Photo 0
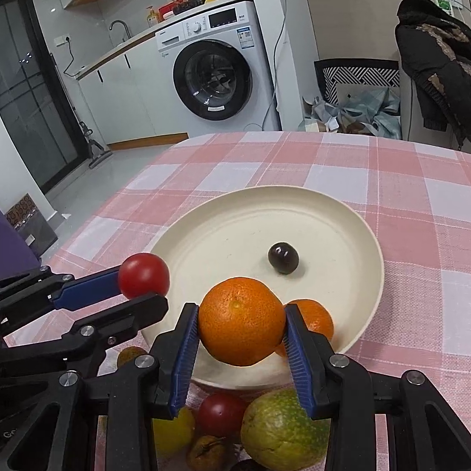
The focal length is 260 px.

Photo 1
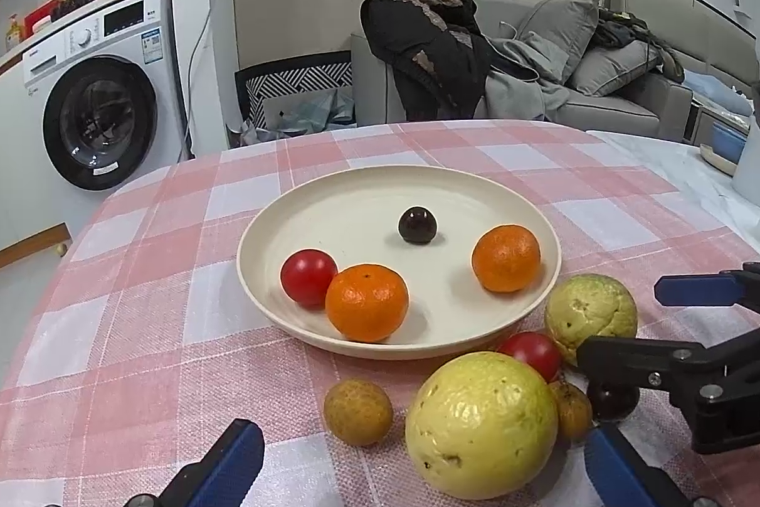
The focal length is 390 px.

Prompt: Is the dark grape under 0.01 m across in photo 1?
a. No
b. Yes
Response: a

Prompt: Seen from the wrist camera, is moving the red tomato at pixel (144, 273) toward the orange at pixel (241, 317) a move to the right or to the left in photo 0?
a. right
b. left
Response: a

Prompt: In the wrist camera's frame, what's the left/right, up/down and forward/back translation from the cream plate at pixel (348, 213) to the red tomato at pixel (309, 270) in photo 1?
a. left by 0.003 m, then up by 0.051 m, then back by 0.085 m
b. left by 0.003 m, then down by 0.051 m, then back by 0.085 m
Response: b

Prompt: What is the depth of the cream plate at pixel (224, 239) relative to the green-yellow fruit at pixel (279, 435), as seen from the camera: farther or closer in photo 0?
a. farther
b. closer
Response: a

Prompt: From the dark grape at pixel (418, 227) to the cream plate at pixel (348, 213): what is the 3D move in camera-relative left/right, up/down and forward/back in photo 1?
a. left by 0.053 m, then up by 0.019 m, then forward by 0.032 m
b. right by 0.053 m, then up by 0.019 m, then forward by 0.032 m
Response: a

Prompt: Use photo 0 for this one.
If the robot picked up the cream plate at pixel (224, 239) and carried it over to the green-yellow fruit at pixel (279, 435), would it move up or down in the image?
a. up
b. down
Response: b

